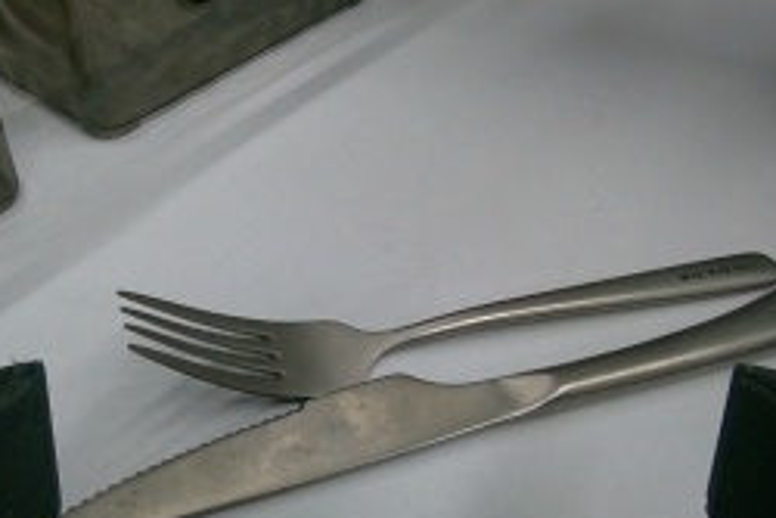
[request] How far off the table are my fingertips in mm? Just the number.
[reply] 43
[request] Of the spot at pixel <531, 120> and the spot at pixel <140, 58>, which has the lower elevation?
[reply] spot at pixel <531, 120>
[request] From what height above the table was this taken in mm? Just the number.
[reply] 135
